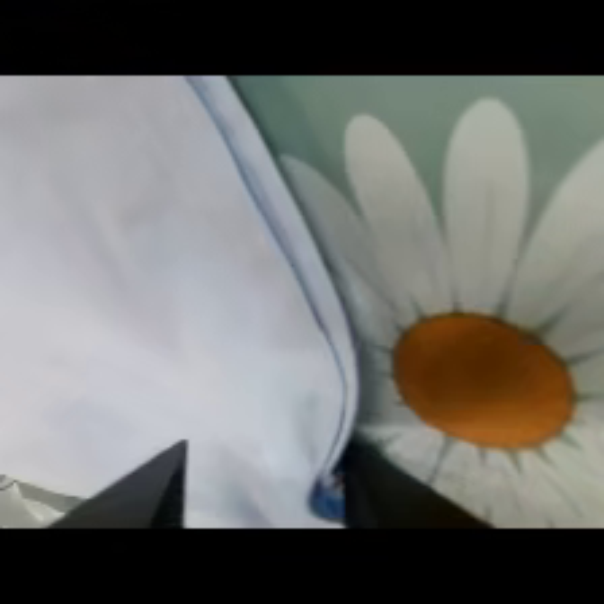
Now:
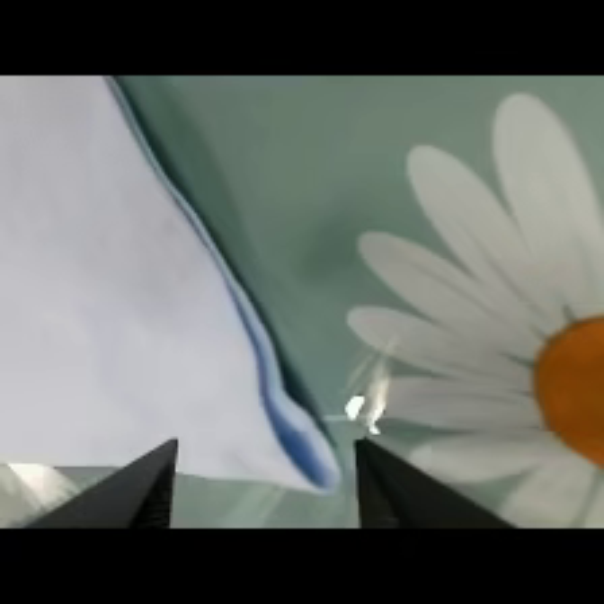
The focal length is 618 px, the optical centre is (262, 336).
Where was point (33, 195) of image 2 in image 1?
out of view
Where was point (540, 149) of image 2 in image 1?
[353, 165]
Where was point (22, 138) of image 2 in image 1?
out of view
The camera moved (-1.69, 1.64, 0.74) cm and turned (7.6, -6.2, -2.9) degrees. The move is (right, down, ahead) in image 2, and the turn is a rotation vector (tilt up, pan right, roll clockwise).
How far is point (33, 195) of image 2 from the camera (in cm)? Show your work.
Match in image 1: out of view, so can't triangulate
Depth by eye: about 18.4 cm
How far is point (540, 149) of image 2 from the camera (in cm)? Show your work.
Match in image 1: (353, 165)
Lens distortion: small
With the camera's turn undone = (353, 165) rotated by (-7.6, 6.2, 2.9) degrees = (426, 254)
Parallax in x = 426 - 540 = -114 px
Pixels from centre = 426 - 262 = 164 px
Depth = (focal length * move right - pixels from centre * move ahead) / parallax = (618 * (-1.69) - 164 * 0.74) / (-114) = (-1044.42 - 121.36) / (-114) = -1165.78 / (-114) = 10.2 cm
